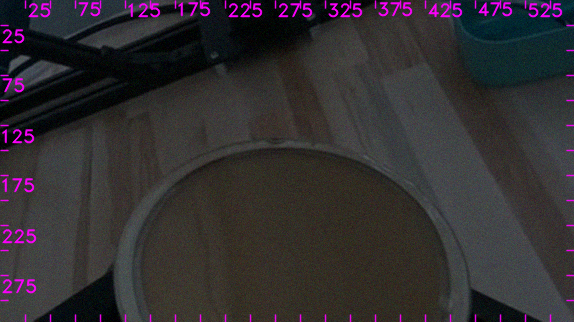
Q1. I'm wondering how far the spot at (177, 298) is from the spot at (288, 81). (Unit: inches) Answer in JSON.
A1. {"estimate_in": 17}

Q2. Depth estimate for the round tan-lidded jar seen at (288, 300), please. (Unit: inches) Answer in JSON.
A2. {"estimate_in": 3}

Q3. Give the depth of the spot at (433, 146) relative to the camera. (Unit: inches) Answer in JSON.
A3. {"estimate_in": 16}

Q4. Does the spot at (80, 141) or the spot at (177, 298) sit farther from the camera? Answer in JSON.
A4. {"estimate": "spot at (80, 141)"}

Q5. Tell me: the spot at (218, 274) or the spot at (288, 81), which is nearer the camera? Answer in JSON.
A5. {"estimate": "spot at (218, 274)"}

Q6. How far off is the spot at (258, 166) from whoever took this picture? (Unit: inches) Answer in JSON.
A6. {"estimate_in": 4}

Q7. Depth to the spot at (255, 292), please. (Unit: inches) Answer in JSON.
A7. {"estimate_in": 3}

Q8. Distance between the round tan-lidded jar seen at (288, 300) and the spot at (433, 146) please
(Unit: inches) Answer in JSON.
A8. {"estimate_in": 14}

